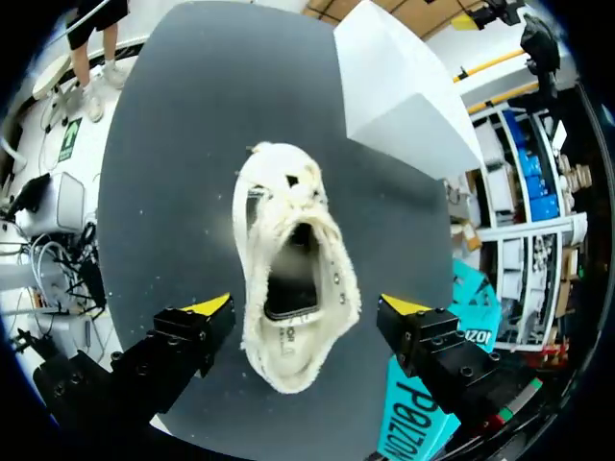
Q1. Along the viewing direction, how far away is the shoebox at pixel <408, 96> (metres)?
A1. 0.184

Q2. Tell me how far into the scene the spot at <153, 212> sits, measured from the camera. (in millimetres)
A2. 164

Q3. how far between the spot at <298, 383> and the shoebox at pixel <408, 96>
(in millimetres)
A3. 351

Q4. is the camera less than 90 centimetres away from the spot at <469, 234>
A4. No

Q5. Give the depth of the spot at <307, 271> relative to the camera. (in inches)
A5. 9.3

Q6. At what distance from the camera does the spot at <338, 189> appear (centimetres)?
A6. 27.6

